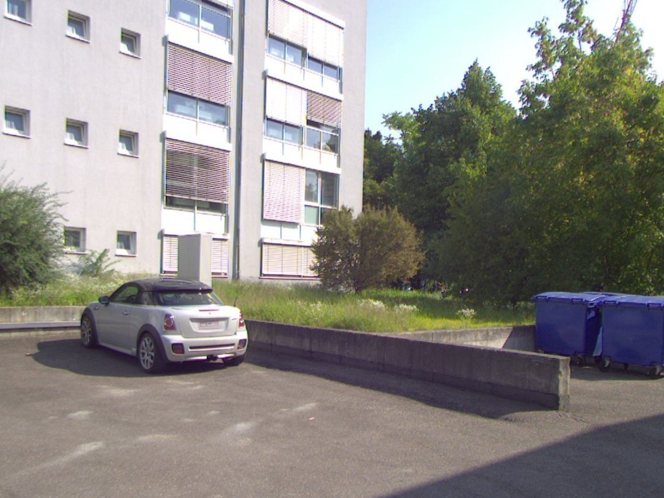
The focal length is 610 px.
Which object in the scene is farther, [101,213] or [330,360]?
[101,213]

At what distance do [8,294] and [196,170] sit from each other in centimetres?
994

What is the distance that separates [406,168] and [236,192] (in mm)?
14277

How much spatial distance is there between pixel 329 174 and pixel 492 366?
22.3m

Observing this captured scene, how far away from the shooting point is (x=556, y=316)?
1189cm

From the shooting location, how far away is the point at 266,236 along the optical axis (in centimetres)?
2343

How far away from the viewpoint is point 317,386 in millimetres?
8263

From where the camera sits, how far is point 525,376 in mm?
7225

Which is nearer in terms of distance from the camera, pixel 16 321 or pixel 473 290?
pixel 16 321

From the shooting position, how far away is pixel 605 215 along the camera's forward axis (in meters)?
15.3

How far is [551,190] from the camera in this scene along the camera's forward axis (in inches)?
690

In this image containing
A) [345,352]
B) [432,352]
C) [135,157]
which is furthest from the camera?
[135,157]

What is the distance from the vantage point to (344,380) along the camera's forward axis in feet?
28.1

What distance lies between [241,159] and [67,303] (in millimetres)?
10990

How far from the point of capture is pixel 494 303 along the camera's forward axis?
1441 centimetres

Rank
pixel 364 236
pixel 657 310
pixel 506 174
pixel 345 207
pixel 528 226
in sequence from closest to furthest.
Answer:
1. pixel 657 310
2. pixel 528 226
3. pixel 506 174
4. pixel 364 236
5. pixel 345 207

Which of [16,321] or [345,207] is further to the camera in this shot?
[345,207]

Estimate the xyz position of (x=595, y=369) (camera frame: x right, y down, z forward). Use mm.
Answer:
(4660, 2055, 10945)

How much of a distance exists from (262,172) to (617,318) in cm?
1526

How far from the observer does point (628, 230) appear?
641 inches

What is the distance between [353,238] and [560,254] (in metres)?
6.74

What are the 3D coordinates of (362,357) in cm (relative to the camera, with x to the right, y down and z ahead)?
(45, 159, 928)

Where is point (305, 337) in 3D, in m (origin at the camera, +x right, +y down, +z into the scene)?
(-0.44, 1.44, 10.34)
